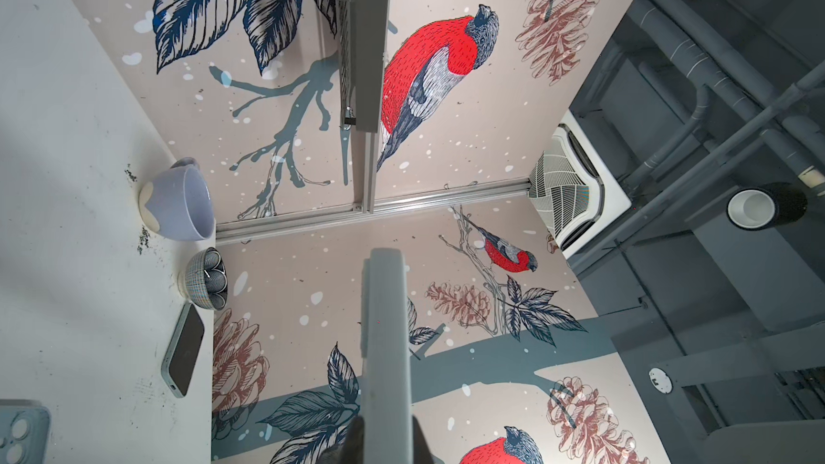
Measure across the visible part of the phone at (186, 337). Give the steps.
Actual size: about 14.2 cm
Edge pixels: (171, 389), (195, 308)
Size in pixels = sqrt((195 - 171)^2 + (389 - 308)^2) = 84 px
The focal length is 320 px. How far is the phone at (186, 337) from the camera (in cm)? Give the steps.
Depth = focal length * actual size / size in pixels = 320 * 14.2 / 84 = 54.1 cm
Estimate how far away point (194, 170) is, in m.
0.54
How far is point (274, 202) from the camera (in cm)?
86.7
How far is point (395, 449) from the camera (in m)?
0.07
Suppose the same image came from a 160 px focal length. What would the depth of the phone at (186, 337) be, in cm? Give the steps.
Depth = focal length * actual size / size in pixels = 160 * 14.2 / 84 = 27.0 cm
